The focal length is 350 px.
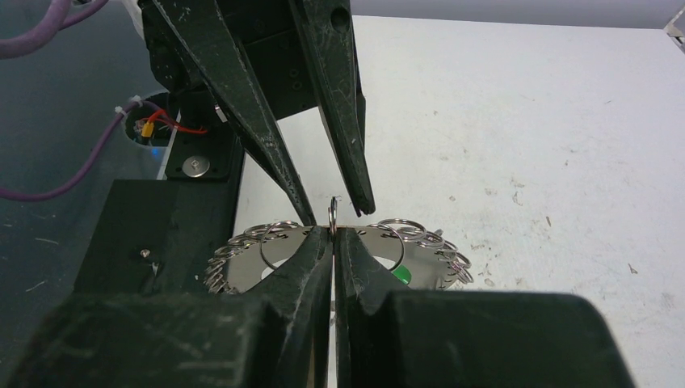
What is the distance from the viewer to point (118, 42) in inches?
20.16

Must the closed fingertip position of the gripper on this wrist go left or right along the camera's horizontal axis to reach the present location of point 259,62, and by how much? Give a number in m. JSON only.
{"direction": "left", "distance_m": 0.035}

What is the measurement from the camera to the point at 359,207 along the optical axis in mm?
154

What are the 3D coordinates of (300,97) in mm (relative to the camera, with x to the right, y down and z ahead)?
(-21, -52, 191)

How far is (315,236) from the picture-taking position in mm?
128

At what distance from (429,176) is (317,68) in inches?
11.85

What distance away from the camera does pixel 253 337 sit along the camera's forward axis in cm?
3.7

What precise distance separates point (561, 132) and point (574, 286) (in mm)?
220

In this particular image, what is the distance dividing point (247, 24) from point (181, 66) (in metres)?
0.215

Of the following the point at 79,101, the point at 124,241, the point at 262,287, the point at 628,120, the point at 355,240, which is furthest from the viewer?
the point at 628,120

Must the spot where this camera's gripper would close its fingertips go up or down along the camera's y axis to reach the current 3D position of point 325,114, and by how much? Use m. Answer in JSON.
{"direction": "up", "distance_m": 0.051}

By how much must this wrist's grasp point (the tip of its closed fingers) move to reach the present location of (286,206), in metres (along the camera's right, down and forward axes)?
(-0.055, -0.004, 0.234)

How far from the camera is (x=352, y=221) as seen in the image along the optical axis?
0.378 meters

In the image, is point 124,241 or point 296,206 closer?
point 296,206

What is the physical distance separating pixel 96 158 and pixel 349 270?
0.420m

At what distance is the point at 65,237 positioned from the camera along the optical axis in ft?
1.136

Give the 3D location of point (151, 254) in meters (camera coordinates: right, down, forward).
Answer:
(-0.185, 0.060, 0.341)

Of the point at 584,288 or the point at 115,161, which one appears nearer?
the point at 584,288

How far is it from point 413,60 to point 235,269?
0.467 m

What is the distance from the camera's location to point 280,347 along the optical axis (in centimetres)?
4.8

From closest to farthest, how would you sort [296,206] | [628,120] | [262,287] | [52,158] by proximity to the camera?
[262,287] < [296,206] < [52,158] < [628,120]

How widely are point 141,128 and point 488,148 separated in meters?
0.427

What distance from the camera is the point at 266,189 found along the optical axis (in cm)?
39.4

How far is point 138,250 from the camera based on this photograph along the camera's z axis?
0.343 m

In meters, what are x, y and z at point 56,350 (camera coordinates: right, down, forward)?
(-0.025, 0.014, 0.031)

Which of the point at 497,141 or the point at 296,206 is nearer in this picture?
the point at 296,206

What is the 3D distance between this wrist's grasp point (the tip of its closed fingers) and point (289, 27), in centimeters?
9.6
